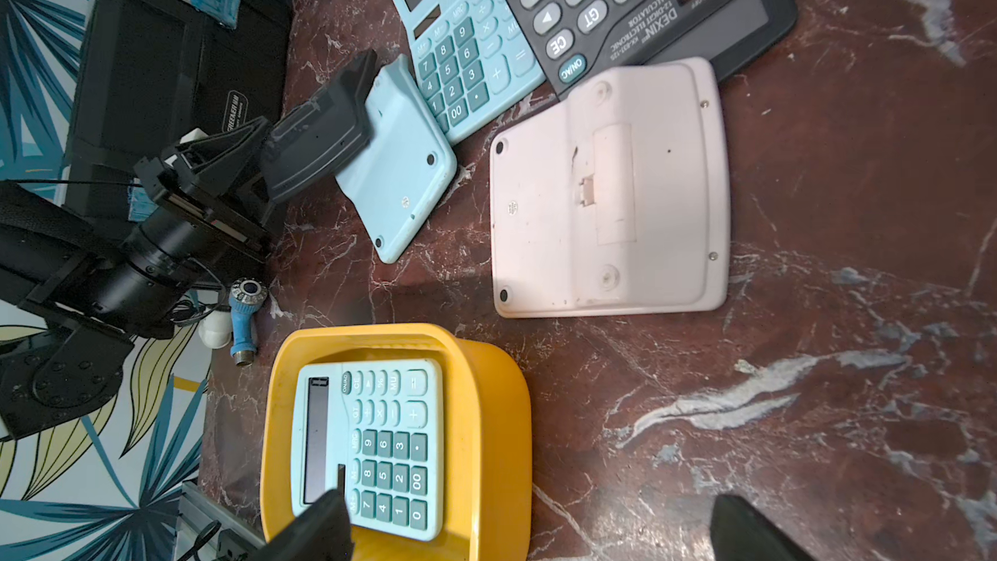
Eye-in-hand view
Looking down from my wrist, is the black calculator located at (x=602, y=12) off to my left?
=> No.
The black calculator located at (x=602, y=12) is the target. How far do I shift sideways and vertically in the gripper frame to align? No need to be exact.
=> It's 4 centimeters right and 12 centimeters up.
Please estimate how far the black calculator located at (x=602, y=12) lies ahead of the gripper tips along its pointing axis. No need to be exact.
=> Around 19 centimeters forward.
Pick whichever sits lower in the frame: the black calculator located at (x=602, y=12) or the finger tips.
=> In the frame, the finger tips appear lower than the black calculator located at (x=602, y=12).
